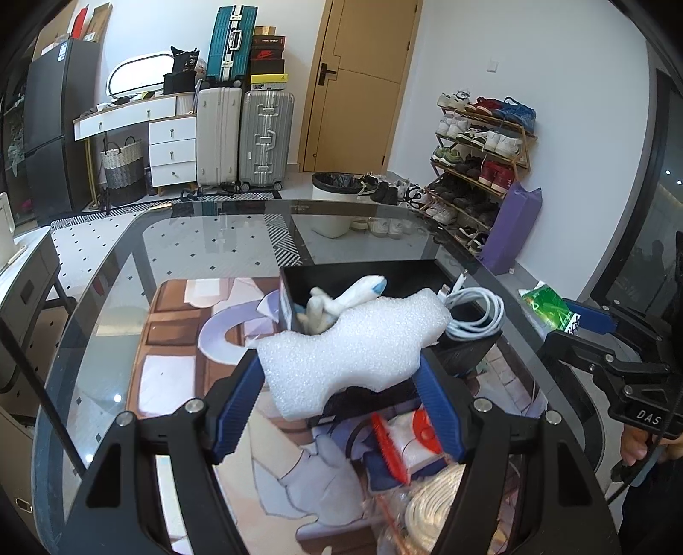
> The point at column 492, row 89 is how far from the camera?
122.7 centimetres
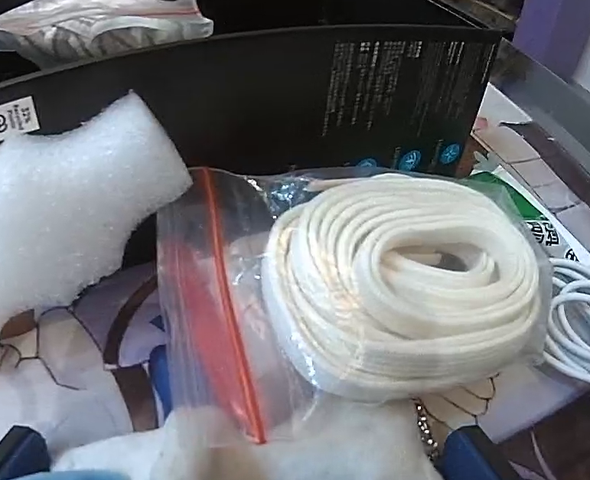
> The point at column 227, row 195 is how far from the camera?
11.8 centimetres
